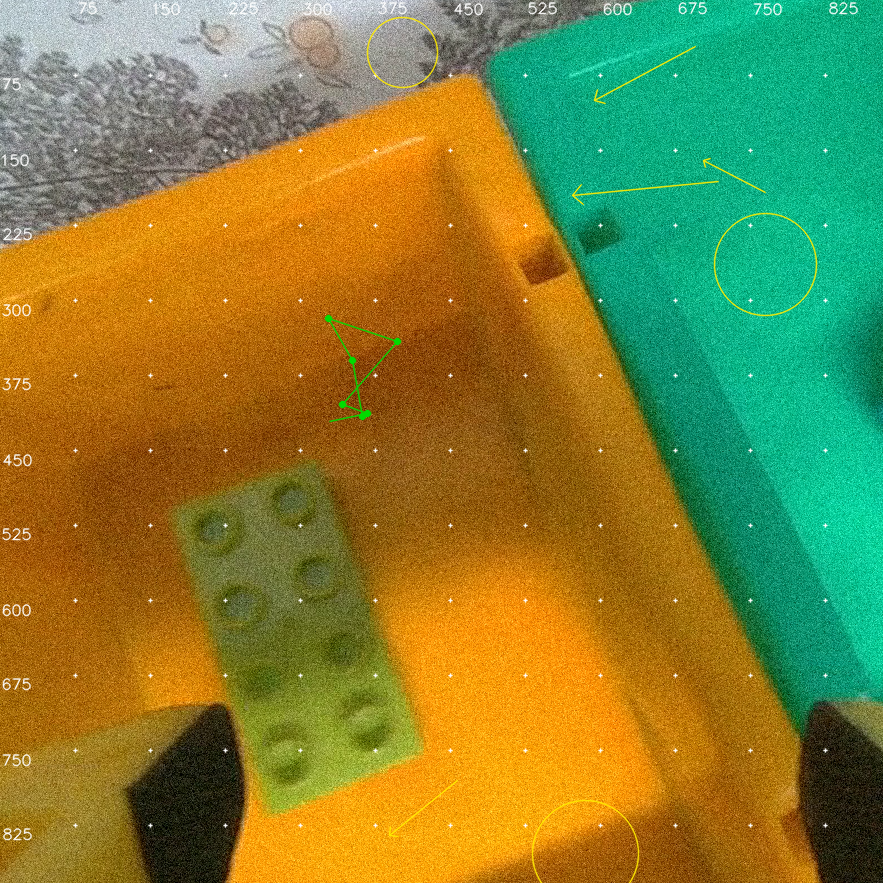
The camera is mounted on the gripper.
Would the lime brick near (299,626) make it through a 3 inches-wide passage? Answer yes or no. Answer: yes
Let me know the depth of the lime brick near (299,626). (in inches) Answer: approximately 6.8 inches
